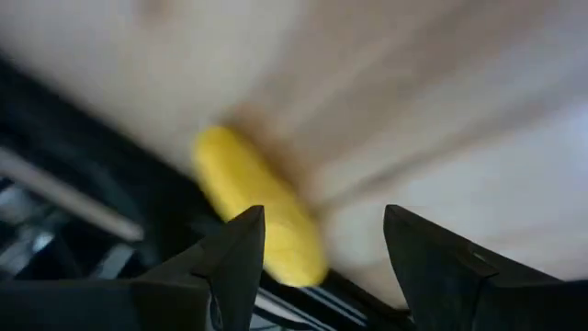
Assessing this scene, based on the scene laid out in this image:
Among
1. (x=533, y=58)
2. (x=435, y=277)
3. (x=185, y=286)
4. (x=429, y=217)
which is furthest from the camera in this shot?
(x=429, y=217)

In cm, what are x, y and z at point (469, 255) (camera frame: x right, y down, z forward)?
(4.0, 2.0, 6.8)

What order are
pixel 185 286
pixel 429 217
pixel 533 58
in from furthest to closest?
pixel 429 217 → pixel 533 58 → pixel 185 286

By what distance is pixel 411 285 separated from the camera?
8.6cm

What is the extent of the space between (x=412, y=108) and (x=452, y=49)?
0.092ft

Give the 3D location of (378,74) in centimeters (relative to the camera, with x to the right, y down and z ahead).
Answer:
(3.4, -3.9, 12.3)

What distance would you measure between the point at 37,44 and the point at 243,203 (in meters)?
0.14

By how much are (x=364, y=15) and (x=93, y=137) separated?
0.18 metres

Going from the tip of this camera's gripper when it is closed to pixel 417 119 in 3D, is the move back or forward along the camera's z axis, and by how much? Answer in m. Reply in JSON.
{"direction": "forward", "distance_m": 0.024}

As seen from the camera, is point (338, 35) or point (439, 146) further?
point (439, 146)

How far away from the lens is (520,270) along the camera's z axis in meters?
0.06

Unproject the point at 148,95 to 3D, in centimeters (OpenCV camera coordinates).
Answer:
(-8.2, -4.1, 16.3)

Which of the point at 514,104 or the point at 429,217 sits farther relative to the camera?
the point at 429,217

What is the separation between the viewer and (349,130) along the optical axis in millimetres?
147

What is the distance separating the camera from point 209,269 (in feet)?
0.20

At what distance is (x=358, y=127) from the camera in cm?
14.5

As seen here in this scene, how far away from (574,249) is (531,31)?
0.484 ft

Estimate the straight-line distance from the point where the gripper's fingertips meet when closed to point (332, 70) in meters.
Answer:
0.06

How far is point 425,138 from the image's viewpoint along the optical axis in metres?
0.14

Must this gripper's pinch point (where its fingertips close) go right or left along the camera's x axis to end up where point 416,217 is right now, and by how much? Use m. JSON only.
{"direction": "right", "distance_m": 0.028}

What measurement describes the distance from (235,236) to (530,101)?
0.13 metres

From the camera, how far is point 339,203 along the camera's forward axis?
190 millimetres

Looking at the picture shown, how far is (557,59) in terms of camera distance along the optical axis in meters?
0.11

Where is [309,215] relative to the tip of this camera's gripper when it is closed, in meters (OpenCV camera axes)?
(-0.002, 0.013, 0.093)

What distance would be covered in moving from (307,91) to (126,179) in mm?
153

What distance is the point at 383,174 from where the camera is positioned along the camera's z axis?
0.532ft

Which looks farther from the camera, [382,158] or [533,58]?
[382,158]
